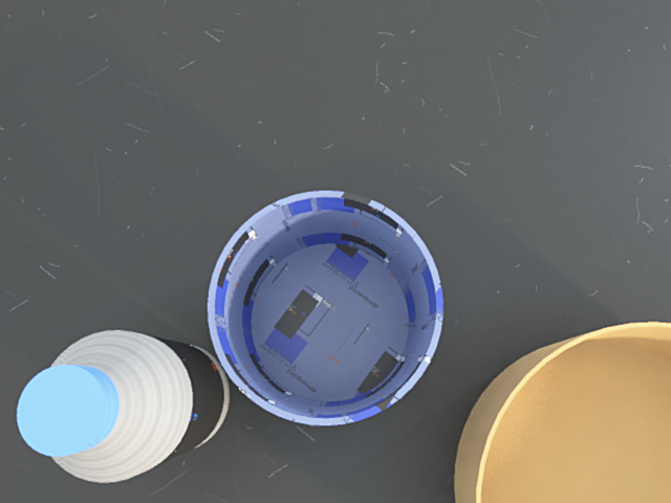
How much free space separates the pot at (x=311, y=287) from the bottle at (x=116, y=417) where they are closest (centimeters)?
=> 1.5
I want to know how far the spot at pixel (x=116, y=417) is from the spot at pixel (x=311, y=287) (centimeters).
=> 15.4
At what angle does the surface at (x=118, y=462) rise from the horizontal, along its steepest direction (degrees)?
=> 58
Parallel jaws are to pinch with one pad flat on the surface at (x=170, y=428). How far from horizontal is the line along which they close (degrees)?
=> 32
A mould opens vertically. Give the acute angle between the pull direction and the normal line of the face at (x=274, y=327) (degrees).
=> 0
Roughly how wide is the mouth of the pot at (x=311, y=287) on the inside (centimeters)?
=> 9.9
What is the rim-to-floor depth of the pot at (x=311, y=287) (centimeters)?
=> 8.1
